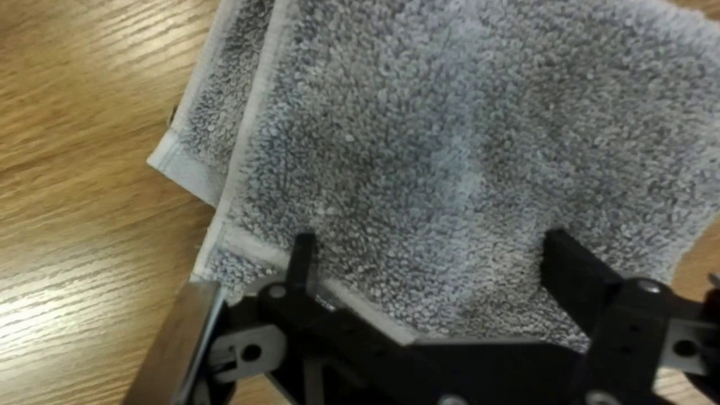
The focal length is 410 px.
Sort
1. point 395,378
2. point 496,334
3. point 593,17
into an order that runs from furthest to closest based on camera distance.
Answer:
point 496,334
point 593,17
point 395,378

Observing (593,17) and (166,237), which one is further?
(166,237)

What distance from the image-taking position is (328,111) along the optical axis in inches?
6.10

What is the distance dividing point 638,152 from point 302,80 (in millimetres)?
126

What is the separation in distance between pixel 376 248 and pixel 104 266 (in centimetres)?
12.7

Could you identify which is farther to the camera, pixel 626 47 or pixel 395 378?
pixel 626 47

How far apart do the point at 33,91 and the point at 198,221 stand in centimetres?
8.4

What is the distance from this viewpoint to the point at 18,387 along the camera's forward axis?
21.0 centimetres

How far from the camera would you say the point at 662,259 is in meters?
0.16

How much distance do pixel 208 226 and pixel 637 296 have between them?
0.525 ft

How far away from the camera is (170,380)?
82 millimetres

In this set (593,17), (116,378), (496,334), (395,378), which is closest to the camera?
(395,378)

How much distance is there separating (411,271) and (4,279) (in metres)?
0.19

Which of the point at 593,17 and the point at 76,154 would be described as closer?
the point at 593,17

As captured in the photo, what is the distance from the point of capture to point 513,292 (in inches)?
6.66

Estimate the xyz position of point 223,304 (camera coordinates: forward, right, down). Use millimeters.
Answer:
(109, -37, 26)

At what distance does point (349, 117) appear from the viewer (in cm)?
15.5

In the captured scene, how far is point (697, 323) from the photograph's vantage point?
0.360ft

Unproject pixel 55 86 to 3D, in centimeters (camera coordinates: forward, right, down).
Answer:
(16.9, -12.6, -4.8)

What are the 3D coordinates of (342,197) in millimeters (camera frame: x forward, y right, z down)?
(164, -8, -3)

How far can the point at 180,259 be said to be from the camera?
0.617 feet

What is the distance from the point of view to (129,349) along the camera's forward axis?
0.661 ft

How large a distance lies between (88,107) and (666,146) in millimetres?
225
